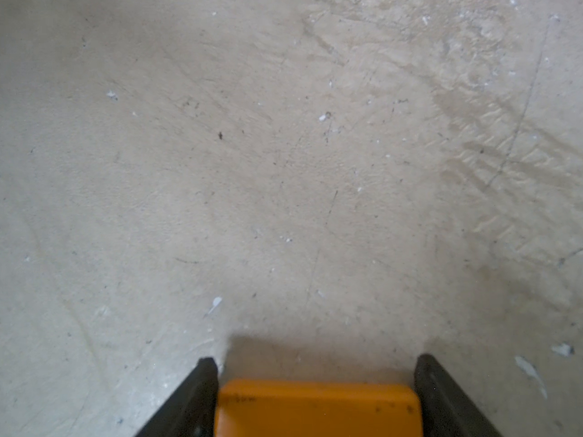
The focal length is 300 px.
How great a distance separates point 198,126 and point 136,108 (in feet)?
0.095

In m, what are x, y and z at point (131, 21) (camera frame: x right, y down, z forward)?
(-0.074, -0.086, 0.143)

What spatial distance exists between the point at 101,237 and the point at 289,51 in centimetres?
10.3

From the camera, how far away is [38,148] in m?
0.135

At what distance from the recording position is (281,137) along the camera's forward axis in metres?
0.121

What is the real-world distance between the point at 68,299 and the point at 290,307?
8.1 centimetres

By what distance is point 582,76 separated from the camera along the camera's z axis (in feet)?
0.362

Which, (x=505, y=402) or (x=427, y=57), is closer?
(x=505, y=402)

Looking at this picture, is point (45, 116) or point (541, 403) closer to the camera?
point (541, 403)

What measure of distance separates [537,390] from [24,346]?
0.568 feet

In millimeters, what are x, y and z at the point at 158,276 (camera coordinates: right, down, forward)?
(-48, 19, 117)

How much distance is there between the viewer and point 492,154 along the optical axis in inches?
4.29

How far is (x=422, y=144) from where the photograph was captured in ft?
0.372

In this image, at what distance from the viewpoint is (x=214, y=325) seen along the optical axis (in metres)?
0.110

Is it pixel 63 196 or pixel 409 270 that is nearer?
pixel 409 270

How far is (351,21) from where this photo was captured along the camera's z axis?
128 mm

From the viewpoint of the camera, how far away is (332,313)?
106mm

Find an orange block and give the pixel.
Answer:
(318, 430)
